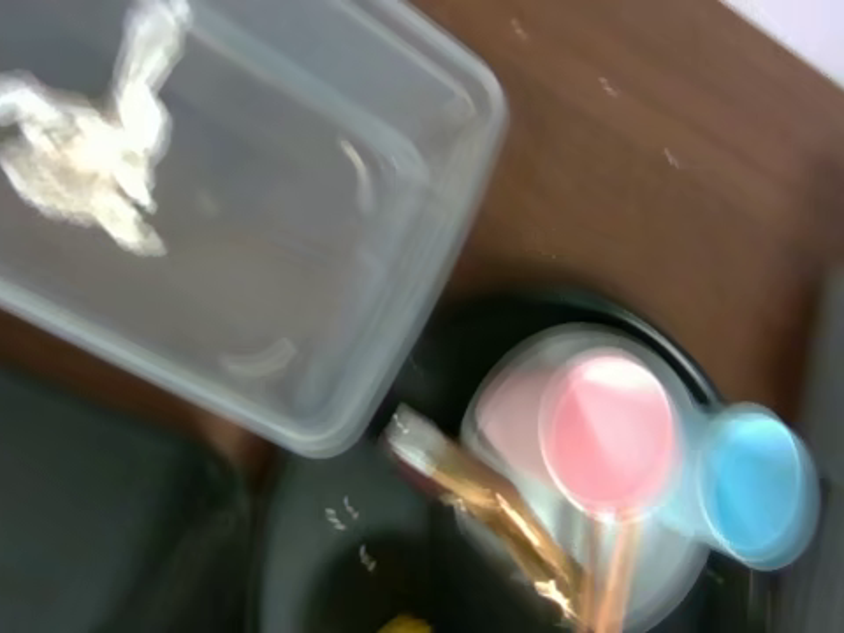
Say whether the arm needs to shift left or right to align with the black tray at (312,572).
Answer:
left
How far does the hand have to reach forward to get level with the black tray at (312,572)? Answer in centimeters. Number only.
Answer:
15.1
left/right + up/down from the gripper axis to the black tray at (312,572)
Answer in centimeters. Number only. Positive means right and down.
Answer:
-1.6, 19.4
